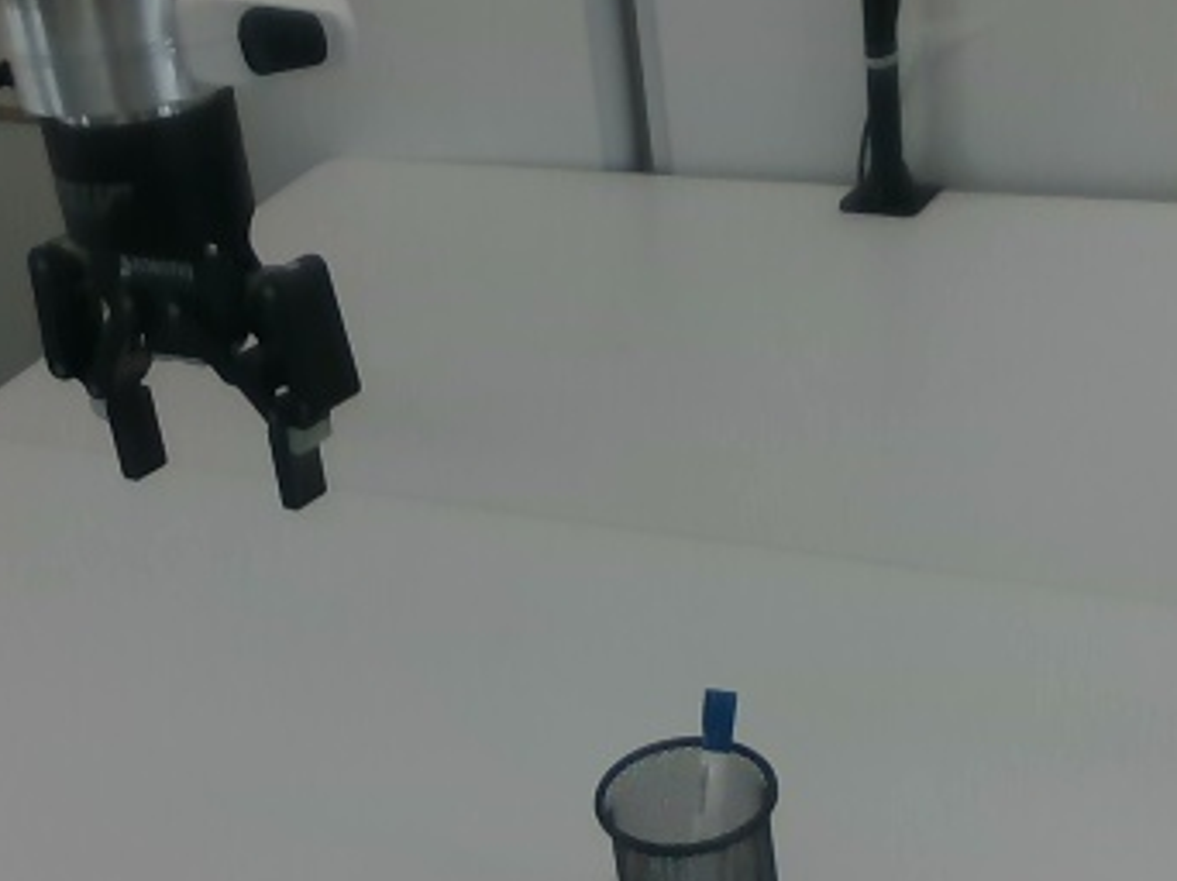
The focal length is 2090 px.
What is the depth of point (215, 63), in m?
0.778
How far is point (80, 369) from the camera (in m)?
0.895
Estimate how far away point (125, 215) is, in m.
0.797
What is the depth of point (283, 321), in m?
0.807
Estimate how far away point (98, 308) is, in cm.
89.3
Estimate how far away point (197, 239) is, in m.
0.807
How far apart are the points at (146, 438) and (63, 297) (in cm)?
7.1
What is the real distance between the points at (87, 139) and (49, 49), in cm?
4.0
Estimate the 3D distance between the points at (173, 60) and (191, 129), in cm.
2.9
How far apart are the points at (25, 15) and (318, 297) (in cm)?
14.8
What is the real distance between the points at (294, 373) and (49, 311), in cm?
13.4
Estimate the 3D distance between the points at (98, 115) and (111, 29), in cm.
3.9
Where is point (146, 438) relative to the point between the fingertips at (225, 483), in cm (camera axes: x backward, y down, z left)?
-1.7, -2.1, 3.7
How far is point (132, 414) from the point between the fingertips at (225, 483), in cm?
5.2
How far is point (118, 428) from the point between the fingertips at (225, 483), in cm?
5.2
